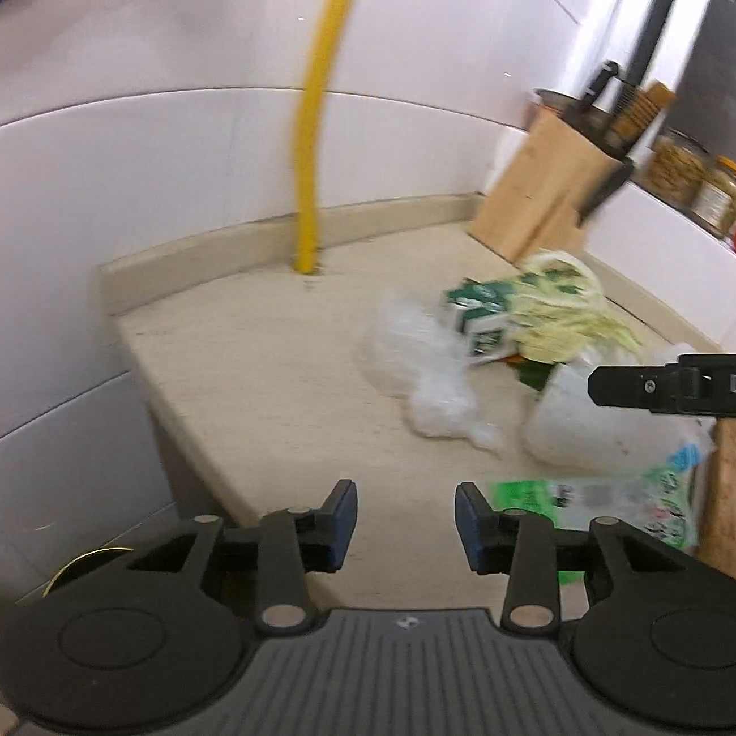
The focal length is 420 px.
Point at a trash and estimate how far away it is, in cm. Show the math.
Location: (414, 359)
Edges: (406, 403), (466, 348)
Apparent span = sqrt((466 - 406)^2 + (403 - 348)^2) = 81 px
Physical span: about 5.2 cm
Depth = focal length * physical span / apparent span = 420 * 5.2 / 81 = 27.0 cm
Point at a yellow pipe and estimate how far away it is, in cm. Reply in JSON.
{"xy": [307, 192], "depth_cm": 34.3}
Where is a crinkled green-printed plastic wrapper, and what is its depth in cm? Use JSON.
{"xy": [653, 501], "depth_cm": 26.6}
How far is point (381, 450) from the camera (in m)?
0.259
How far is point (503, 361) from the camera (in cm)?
36.1
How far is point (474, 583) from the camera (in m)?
0.208
